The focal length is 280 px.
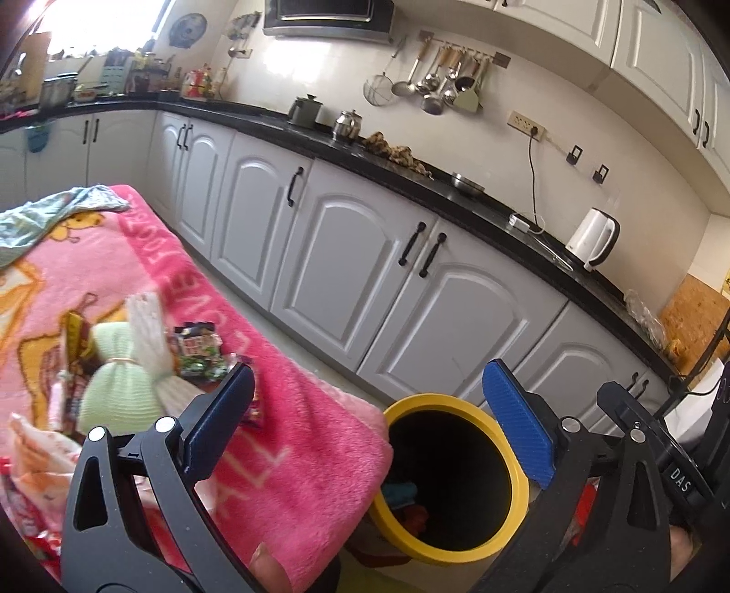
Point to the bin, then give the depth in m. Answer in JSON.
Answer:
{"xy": [461, 403], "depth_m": 0.415}

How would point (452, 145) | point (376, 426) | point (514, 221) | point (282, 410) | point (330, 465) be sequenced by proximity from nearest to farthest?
point (330, 465), point (282, 410), point (376, 426), point (514, 221), point (452, 145)

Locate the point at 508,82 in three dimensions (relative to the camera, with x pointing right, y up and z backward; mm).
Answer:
(612, 881, -832)

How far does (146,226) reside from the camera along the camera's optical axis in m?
0.37

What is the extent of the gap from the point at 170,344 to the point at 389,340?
0.66 meters

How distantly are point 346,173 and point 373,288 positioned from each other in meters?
0.33

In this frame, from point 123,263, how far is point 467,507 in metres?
0.68

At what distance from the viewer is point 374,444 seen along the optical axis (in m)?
0.25

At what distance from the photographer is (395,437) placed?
16.00 inches

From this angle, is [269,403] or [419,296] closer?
[269,403]

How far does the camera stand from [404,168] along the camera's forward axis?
93.7cm

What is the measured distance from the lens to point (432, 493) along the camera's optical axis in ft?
1.45

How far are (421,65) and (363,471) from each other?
1.42 meters

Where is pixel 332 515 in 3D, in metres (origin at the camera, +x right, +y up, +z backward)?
(-0.026, -0.184, -0.174)

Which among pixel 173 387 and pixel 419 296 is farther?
pixel 419 296

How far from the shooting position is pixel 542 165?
90.3 cm

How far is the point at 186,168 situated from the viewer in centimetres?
102.0

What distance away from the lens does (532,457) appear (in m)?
0.07

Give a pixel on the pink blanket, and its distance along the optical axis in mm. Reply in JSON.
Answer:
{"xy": [292, 438], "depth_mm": 222}
